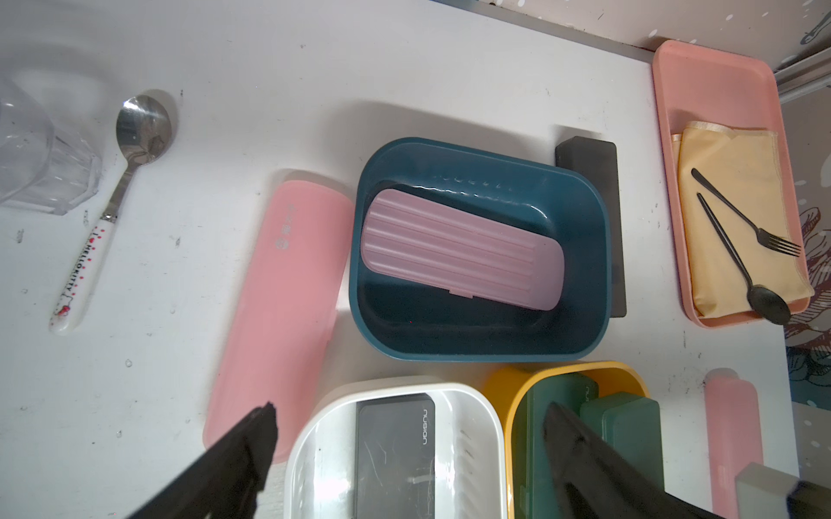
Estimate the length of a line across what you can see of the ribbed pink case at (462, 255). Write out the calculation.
Real span ≈ 7.5 cm
Opposite edges: (452, 293), (474, 215)
Span in the image = √((474 − 452)² + (293 − 215)²) = 81 px
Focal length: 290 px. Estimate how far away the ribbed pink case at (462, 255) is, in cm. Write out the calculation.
Distance from the camera = focal length × real span / span in the image = 290 × 7.5 / 81 = 26.9 cm
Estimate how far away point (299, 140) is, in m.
0.277
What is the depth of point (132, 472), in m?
0.220
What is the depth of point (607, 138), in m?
0.388
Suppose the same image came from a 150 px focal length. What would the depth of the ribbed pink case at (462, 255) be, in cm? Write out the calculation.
Distance from the camera = focal length × real span / span in the image = 150 × 7.5 / 81 = 13.9 cm
